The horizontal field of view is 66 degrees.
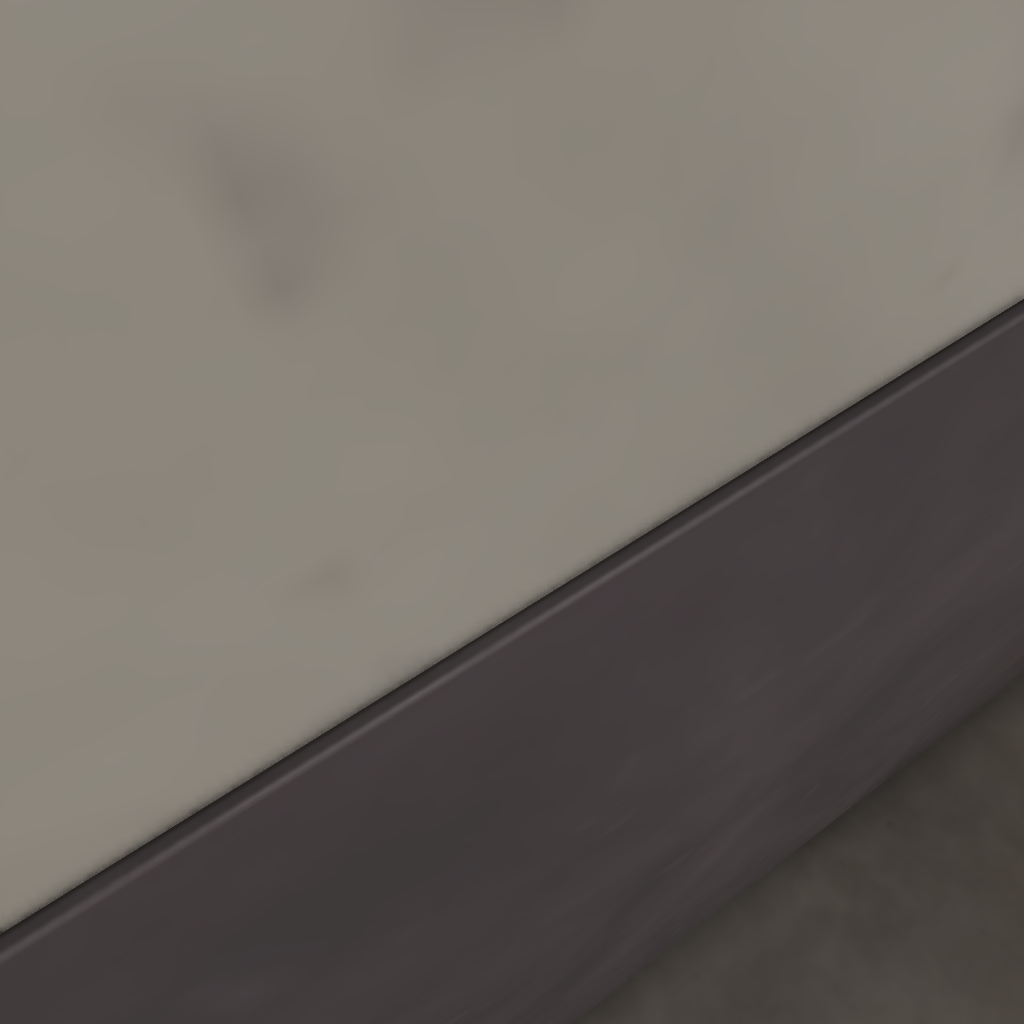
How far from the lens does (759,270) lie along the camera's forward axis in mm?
154

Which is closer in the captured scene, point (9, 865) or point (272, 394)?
point (272, 394)

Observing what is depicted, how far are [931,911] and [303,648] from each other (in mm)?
1025

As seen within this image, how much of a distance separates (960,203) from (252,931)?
0.260 meters

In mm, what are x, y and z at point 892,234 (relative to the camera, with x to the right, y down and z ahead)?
(83, -61, 171)

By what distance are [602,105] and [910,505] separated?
229 millimetres

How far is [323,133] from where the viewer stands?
91 mm

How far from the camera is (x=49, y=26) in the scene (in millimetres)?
71

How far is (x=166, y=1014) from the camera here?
0.225m

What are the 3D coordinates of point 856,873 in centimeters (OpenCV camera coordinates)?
(41.7, 43.8, 94.6)

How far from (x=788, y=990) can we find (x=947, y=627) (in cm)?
60.8

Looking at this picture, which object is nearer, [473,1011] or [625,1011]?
[473,1011]

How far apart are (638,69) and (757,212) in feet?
0.143

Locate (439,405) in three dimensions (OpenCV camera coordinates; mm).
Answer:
(-12, -18, 131)

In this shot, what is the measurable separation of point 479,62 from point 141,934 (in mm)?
197

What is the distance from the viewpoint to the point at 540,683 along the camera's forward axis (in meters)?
0.213

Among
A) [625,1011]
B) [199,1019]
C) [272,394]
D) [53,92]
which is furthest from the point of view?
[625,1011]

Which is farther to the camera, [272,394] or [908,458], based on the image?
[908,458]

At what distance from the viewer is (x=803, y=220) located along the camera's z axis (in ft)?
0.494

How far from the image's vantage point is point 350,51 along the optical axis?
8.7 centimetres

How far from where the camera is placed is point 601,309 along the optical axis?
13.6 cm

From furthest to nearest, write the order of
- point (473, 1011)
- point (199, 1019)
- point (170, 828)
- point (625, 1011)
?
point (625, 1011) → point (473, 1011) → point (199, 1019) → point (170, 828)

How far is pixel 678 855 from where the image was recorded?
20.57 inches
